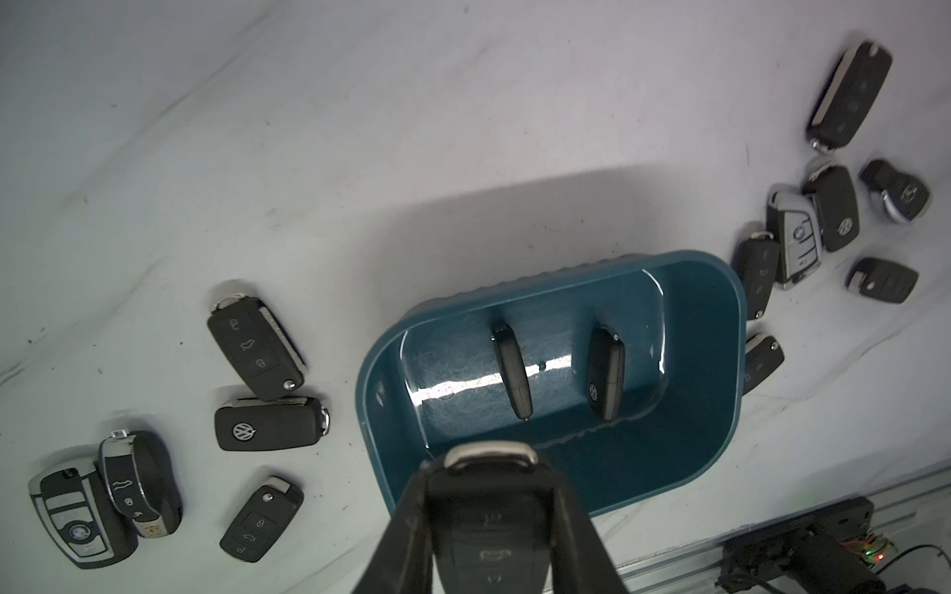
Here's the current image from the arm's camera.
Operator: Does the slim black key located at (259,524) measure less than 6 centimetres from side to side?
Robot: Yep
